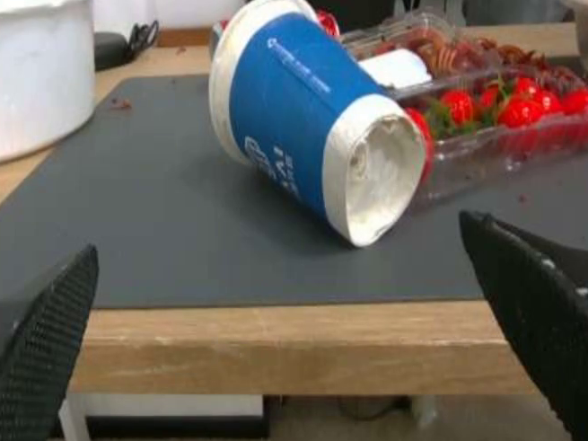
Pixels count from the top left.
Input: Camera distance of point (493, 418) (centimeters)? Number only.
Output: 121.5
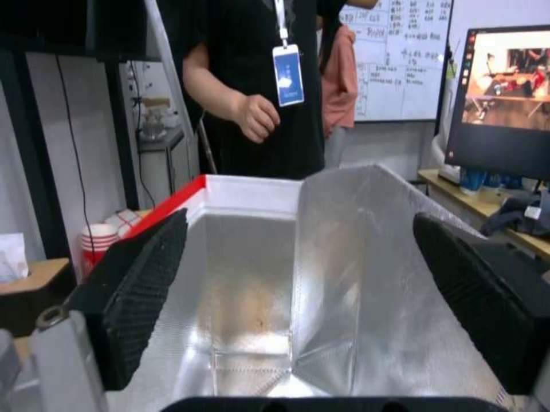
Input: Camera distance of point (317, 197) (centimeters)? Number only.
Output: 28.6
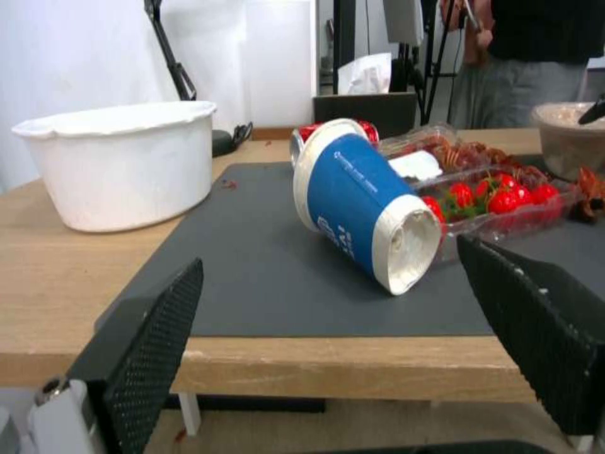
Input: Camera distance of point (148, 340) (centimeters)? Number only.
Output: 7.8
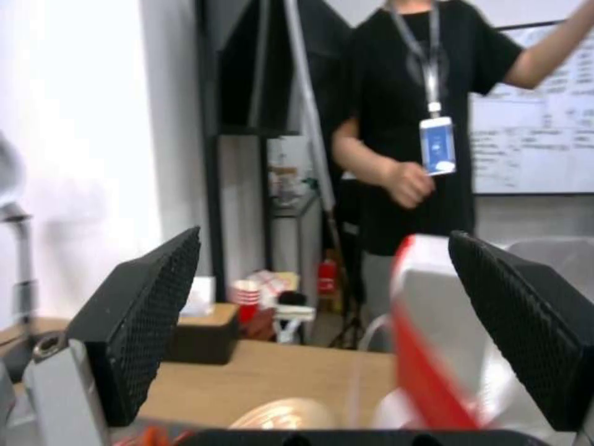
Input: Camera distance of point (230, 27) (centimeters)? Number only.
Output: 85.5
